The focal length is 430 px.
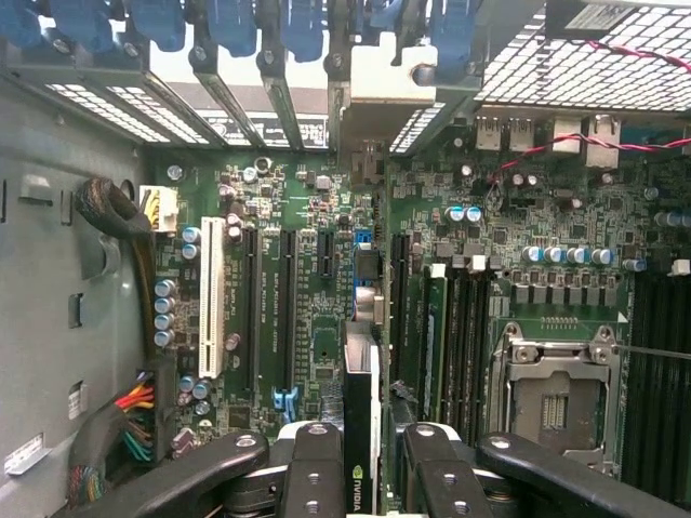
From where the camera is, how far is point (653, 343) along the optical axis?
0.246 metres

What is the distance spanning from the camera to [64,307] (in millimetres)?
170

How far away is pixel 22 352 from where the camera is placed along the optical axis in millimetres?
146

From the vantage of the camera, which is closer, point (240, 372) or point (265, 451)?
point (265, 451)

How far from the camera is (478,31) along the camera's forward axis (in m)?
0.126

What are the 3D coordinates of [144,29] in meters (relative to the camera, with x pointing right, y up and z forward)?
(-0.055, 0.063, 0.116)

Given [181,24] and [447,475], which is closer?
[447,475]

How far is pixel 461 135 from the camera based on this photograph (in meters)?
0.235

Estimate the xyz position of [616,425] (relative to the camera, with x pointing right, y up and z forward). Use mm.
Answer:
(161, -99, 248)

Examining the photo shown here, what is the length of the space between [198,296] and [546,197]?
20.4 cm

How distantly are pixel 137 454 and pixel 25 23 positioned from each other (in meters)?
0.189

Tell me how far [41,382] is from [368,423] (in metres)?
0.126

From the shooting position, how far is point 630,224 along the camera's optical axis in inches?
9.63

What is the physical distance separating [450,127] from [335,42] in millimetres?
122

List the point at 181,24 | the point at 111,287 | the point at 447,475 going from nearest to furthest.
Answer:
the point at 447,475 → the point at 181,24 → the point at 111,287

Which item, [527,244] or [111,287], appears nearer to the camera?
[111,287]

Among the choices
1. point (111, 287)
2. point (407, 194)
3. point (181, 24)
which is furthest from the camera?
point (407, 194)

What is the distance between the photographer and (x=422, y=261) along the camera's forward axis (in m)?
0.241

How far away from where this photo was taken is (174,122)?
186 mm

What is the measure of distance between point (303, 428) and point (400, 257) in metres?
0.135

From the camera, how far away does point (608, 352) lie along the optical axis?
0.241 meters

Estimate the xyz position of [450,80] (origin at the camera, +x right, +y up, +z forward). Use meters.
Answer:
(0.032, 0.054, 0.130)

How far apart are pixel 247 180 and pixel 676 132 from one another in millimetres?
233
